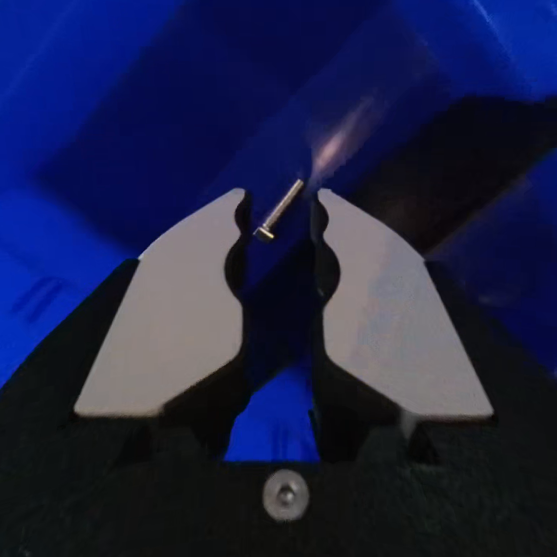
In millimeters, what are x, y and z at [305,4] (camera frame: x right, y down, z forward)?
(12, -126, 162)

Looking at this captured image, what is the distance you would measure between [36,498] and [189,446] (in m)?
0.020

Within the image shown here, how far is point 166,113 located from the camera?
0.599ft

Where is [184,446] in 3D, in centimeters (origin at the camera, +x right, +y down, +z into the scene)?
(-1.4, 2.4, 6.2)

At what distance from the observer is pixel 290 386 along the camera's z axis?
0.858ft

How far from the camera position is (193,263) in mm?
94

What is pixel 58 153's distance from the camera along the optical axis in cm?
18.9

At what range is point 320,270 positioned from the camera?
0.353ft

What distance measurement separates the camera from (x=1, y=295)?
0.491 feet

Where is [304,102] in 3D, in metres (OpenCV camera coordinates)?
(0.013, -0.088, 0.183)

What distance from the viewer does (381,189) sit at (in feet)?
0.606

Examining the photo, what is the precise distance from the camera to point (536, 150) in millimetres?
129

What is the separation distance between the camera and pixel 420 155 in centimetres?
17.6
